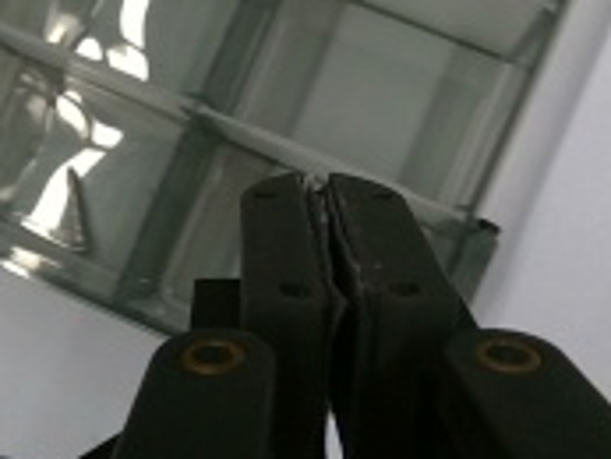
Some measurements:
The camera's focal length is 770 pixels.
[INFO] point <566, 305> camera range (mm): 203
[INFO] nearest pick (point <467, 234>, point <153, 287>): point <467, 234>
[INFO] depth reading for point <301, 365> (mm): 81
[INFO] how much farther point <192, 128> is than point <457, 404> (mm): 99
[INFO] lens-to-point <358, 248> distance (mm): 90
